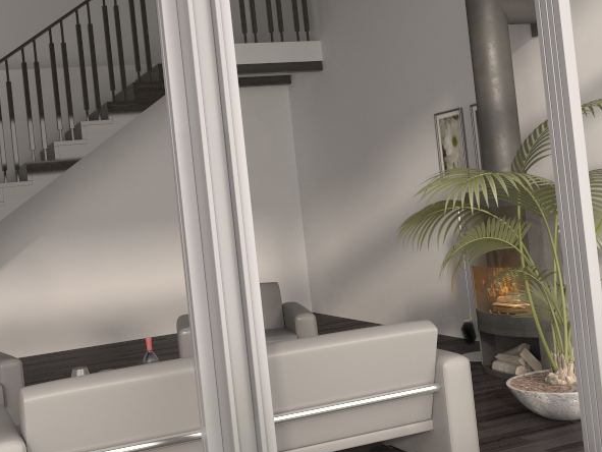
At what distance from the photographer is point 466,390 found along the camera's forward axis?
408 cm

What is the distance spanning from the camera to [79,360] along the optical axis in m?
8.68

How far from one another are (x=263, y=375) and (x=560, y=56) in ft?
5.98

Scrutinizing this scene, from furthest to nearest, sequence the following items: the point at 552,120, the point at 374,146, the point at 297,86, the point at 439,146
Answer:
the point at 297,86 > the point at 374,146 > the point at 439,146 > the point at 552,120

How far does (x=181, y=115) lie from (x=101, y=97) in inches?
269

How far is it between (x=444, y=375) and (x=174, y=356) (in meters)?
4.69

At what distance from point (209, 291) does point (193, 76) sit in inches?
29.6

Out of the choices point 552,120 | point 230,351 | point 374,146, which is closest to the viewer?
point 230,351

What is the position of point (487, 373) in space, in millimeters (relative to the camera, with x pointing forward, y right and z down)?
(6225, 1265, 998)

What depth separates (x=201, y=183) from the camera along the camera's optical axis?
313 centimetres

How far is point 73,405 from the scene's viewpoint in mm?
3416

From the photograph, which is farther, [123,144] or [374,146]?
[123,144]

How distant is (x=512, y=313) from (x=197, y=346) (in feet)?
11.1

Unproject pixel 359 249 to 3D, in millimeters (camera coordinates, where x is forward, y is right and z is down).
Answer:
(9353, 596, 245)

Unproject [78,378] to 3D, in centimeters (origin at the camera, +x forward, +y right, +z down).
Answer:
(346, -85, 58)

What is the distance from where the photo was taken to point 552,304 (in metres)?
4.91

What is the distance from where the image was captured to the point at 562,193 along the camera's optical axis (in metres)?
3.86

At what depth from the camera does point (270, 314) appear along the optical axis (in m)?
6.76

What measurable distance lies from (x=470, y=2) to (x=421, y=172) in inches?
90.5

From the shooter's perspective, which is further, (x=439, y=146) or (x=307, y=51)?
(x=307, y=51)

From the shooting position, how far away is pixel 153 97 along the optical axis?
8921 mm

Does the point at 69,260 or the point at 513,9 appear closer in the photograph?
the point at 513,9

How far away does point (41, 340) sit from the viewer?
9.41 m
